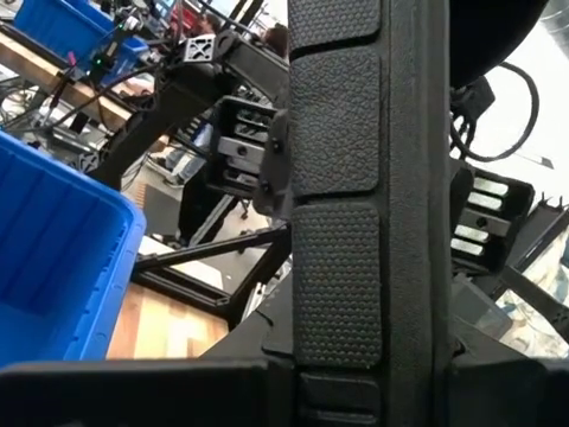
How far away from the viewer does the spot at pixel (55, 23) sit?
1.777 meters.
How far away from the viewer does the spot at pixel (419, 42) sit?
0.062 meters.
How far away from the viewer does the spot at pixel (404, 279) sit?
0.058 meters.
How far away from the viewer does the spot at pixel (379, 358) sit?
0.057 meters.
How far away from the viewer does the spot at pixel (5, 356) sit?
0.483 meters.
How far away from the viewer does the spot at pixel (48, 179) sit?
0.492 meters.
